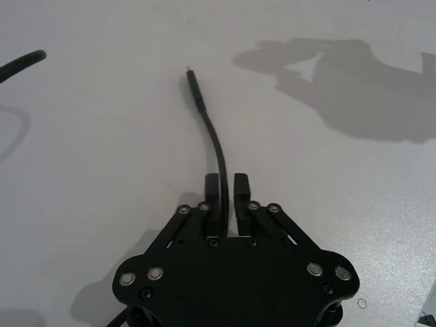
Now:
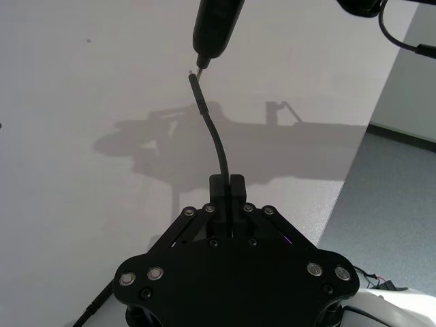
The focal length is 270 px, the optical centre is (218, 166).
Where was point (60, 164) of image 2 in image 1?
[118, 117]
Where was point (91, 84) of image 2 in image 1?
[161, 34]
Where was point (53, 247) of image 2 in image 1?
[101, 212]
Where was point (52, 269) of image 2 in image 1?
[98, 238]
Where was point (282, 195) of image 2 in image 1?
[390, 196]
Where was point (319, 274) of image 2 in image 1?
on the gripper
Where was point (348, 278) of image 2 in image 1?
on the gripper
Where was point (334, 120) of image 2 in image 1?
out of view
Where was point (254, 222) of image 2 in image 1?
on the gripper
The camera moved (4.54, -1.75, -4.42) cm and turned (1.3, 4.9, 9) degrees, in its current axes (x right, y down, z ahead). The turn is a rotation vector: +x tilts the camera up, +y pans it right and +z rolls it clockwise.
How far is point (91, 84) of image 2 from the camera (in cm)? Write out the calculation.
Match in image 1: (161, 34)
Lens distortion: small
Without the rotation = (161, 34) rotated by (-1.3, -4.9, -9) degrees = (117, 51)
Disparity in y = 51 − 84 = -33 px
Pixels from centre = 51 − 166 = -115 px
Depth = (focal length × move down − pixels from centre × move ahead) / disparity = (270 × (-1.75) − (-115) × (-4.42)) / (-33) = (-472.5 − 508.3) / (-33) = -980.8 / (-33) = 29.7 cm
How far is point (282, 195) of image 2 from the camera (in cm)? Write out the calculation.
Match in image 1: (390, 196)
Lens distortion: small
Without the rotation = (390, 196) rotated by (-1.3, -4.9, -9) degrees = (362, 176)
Disparity in x = 362 − 282 = 80 px
Pixels from centre = 362 − 218 = 144 px
Depth = (focal length × move right − pixels from centre × move ahead) / disparity = (270 × 4.54 − 144 × (-4.42)) / 80 = (1225.8 − (-636.48)) / 80 = 1862.28 / 80 = 23.3 cm
